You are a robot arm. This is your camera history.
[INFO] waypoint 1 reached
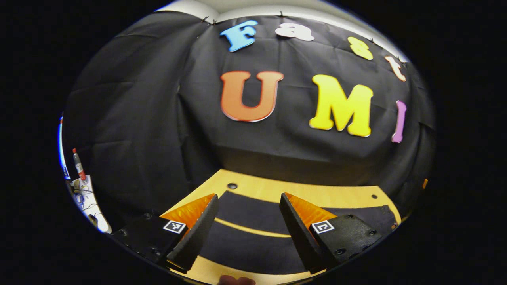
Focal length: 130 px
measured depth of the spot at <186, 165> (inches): 27
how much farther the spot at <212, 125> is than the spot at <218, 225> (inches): 13
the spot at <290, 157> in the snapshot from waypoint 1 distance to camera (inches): 22
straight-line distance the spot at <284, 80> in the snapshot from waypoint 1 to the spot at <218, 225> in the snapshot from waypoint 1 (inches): 27
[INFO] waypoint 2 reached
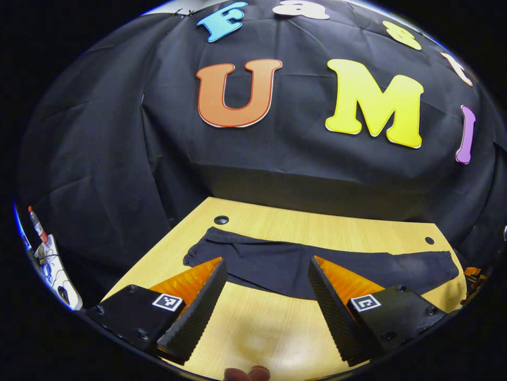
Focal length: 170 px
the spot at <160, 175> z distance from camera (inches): 27
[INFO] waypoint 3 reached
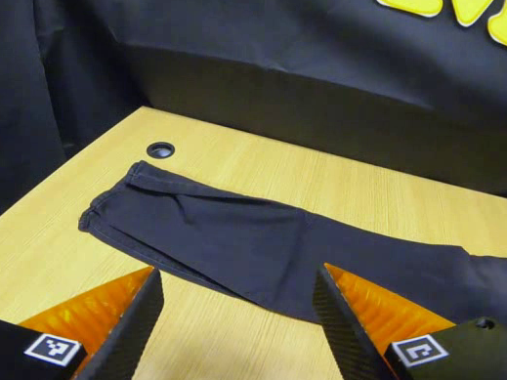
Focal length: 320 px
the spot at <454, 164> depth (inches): 22
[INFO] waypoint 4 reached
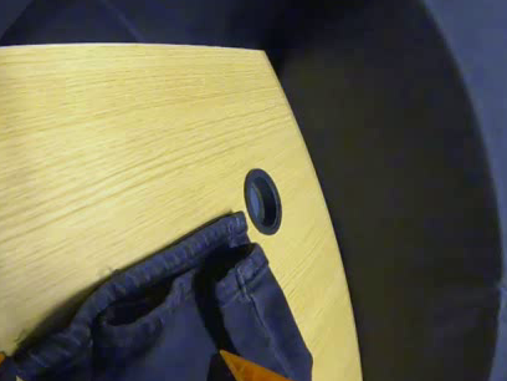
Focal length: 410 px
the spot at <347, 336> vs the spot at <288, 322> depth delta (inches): 9
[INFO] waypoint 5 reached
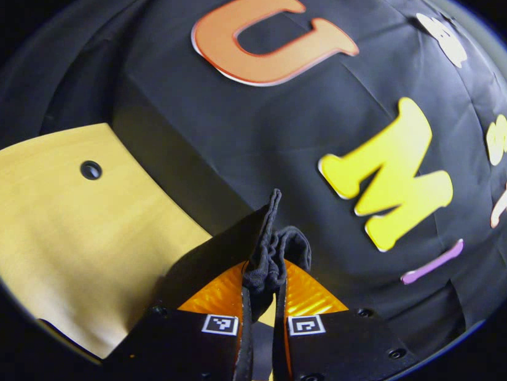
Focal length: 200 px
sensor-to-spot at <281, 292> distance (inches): 4
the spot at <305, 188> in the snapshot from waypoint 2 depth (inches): 22
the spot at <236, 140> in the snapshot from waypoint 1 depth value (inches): 24
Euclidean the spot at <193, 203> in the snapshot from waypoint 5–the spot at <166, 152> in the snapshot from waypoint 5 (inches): 6
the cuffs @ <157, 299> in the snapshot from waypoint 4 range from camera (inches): 7
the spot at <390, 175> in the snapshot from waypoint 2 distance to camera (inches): 17
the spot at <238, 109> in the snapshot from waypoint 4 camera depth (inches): 13
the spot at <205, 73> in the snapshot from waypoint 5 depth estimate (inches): 13
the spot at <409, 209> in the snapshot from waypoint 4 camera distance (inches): 16
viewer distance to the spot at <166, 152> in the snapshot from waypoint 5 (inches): 17
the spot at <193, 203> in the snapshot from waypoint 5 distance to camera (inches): 19
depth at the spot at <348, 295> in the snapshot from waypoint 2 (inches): 3
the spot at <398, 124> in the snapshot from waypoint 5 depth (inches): 13
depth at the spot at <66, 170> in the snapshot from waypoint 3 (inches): 19
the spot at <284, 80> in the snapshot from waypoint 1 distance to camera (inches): 19
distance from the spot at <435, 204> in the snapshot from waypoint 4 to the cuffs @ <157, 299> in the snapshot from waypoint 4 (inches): 12
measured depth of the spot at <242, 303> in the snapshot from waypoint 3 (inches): 14
